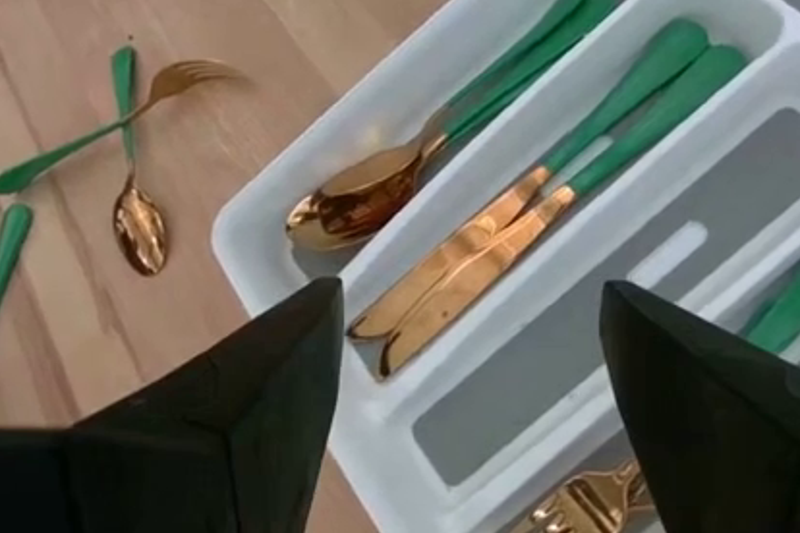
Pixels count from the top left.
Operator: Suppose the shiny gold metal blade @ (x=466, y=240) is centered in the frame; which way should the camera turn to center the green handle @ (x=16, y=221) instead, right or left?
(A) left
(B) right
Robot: (A) left
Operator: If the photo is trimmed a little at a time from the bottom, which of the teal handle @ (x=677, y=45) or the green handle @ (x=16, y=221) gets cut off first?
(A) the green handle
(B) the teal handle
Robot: (A) the green handle
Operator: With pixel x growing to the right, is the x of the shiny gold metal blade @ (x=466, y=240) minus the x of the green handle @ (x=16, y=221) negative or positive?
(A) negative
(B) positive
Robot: (B) positive
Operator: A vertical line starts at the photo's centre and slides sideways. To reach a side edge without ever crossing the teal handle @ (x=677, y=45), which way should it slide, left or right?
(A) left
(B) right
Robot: (A) left
